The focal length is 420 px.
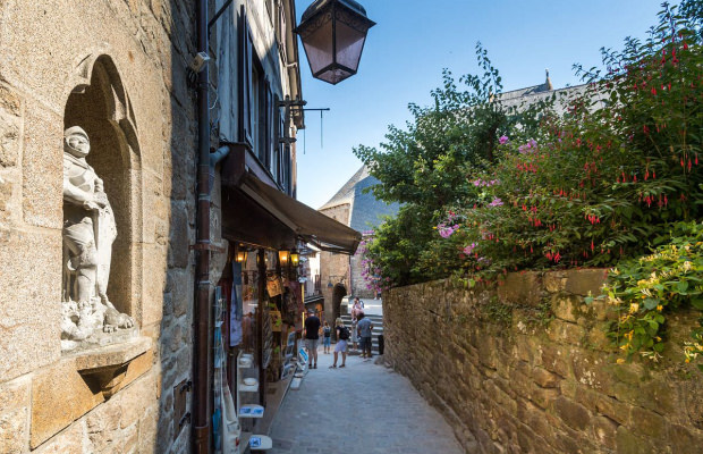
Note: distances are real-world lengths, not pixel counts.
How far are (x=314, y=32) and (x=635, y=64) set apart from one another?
2.37 metres

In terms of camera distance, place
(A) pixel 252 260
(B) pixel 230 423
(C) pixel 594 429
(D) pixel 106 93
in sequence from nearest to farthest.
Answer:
(D) pixel 106 93 → (C) pixel 594 429 → (B) pixel 230 423 → (A) pixel 252 260

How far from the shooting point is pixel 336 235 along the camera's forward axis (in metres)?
6.32

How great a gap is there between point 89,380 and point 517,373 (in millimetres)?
2980

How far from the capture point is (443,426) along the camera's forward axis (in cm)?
545

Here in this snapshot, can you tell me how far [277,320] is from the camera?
8.14 metres

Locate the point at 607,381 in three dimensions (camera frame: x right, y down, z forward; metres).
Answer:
(1.38, 0.84, 2.29)

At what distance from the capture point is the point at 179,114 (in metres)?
2.72

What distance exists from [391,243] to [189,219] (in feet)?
25.4

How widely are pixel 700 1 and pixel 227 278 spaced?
4.98m

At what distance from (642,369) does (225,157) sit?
3176mm

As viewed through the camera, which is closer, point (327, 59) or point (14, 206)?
point (14, 206)

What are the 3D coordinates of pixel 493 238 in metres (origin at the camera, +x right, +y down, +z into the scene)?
(1.22, 0.10, 3.63)

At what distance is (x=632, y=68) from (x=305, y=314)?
16834 millimetres

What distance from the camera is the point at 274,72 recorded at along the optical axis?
806 centimetres

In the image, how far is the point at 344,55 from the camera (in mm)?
3619

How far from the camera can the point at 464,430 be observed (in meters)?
4.74

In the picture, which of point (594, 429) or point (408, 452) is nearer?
point (594, 429)

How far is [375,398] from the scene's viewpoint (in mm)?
7145

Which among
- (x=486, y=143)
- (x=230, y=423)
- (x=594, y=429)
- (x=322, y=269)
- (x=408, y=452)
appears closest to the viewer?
(x=594, y=429)

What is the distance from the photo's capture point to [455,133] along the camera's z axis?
8.34m

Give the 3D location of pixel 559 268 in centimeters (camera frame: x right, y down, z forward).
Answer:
(147, 29, 299)
